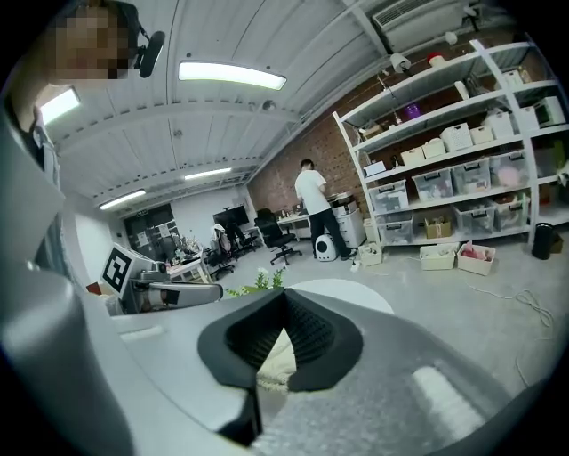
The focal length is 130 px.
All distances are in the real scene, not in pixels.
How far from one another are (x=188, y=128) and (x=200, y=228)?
3.376 m

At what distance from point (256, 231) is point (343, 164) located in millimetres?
3477

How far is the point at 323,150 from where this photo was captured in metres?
2.376

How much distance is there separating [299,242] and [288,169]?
75.28 inches

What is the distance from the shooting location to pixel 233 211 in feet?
15.566

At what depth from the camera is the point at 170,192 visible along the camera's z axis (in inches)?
145.51

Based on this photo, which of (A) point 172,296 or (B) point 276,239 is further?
(B) point 276,239

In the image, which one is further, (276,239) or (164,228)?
(164,228)

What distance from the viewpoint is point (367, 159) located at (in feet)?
5.830

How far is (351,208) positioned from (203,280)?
92.17 inches

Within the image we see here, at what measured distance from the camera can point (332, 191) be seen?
2.556 meters

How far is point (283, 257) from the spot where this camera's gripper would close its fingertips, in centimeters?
282.2

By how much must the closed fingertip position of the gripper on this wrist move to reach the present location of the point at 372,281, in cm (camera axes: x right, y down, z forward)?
(91.2, 53.9, 106.0)

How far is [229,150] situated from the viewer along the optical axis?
3027 millimetres

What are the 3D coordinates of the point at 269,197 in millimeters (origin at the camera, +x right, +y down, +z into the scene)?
(-461, -862, 4331)

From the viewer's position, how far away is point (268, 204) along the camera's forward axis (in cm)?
454.3

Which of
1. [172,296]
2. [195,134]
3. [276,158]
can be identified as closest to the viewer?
[172,296]

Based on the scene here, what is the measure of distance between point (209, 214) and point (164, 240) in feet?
9.322

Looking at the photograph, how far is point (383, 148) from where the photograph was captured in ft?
5.065

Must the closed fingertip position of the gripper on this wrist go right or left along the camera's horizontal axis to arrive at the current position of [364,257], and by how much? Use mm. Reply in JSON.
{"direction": "right", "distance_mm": 1017}

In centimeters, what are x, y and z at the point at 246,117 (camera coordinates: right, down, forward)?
(-69.4, -198.4, 208.6)

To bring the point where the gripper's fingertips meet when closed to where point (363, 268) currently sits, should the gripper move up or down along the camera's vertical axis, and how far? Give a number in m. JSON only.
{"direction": "down", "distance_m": 0.490}

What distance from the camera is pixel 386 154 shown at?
1.550 m

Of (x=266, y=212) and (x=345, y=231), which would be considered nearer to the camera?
(x=345, y=231)

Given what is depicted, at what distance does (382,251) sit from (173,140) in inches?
153.57

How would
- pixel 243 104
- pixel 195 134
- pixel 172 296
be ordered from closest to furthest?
pixel 172 296 < pixel 243 104 < pixel 195 134

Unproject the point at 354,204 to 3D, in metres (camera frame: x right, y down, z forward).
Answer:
(1.152, -0.316, 2.055)
